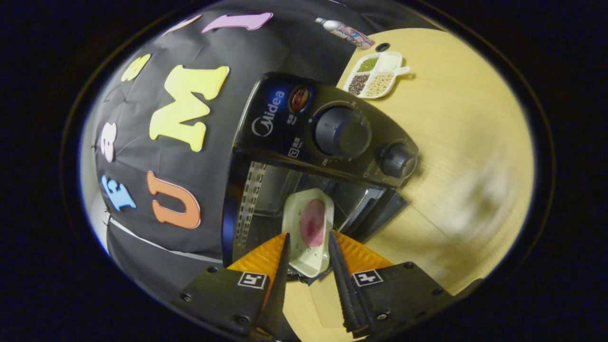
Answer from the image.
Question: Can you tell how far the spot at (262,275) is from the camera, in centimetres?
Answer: That's 6.5 centimetres.

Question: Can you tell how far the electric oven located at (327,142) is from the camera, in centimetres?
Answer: That's 8.8 centimetres.

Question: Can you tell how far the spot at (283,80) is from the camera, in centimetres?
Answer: That's 7.0 centimetres.

